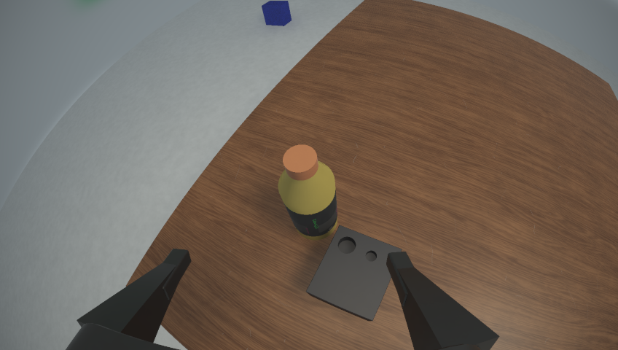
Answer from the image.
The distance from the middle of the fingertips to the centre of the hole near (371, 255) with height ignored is 7 centimeters.
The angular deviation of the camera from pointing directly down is 34 degrees.
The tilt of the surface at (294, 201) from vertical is 30 degrees.
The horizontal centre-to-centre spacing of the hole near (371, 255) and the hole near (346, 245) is 3 centimeters.
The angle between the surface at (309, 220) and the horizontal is 90 degrees.
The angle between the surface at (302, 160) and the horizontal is 0 degrees.
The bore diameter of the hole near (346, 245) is 2 centimeters.
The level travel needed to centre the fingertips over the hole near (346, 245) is 6 centimeters.
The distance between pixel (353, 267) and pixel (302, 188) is 10 centimeters.
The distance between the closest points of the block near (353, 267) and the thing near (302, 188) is 1 centimeter.
